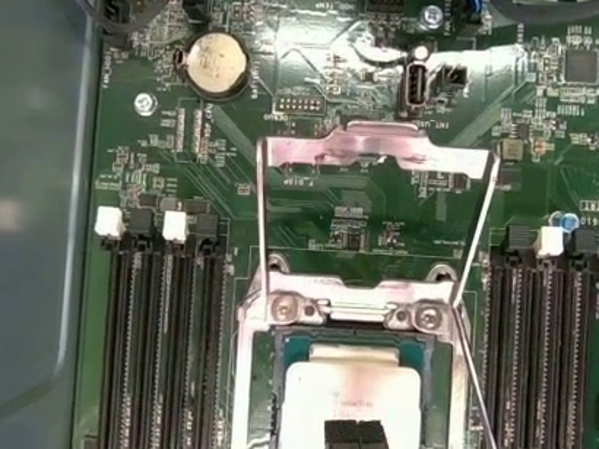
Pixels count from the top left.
(1) depth from camera for the cpu at [346, 392]
A. 30.5 centimetres
B. 50.6 centimetres
C. 83.9 centimetres
D. 18.4 centimetres
Solution: D
(2) Please estimate how far the motherboard at [341, 68] lies from the socket at [250, 344].
A. 17.3 centimetres
B. 9.6 centimetres
C. 5.4 centimetres
Solution: B
(3) Is the socket at [250, 344] nearer the camera than the point at [477, 161], or is it the reverse?
A. the socket at [250, 344]
B. the point at [477, 161]
Solution: B
(4) Distance of the motherboard at [341, 68] from the lens?
A. 10.8 centimetres
B. 19.3 centimetres
Solution: B
